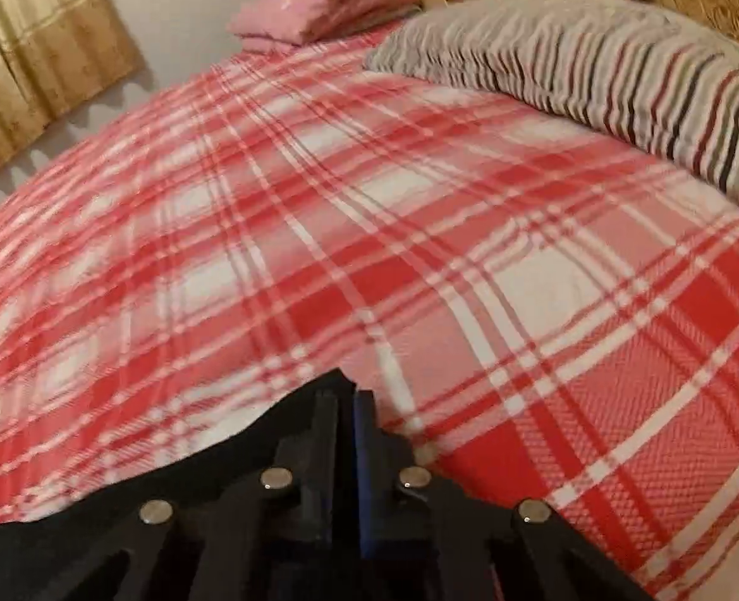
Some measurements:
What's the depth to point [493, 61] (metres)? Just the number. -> 0.403
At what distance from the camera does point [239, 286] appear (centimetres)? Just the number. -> 27.8
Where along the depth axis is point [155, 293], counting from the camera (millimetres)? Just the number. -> 309
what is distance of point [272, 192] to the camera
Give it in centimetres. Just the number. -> 37.5
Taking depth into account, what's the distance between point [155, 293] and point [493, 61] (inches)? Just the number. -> 18.4
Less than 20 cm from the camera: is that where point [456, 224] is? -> No.
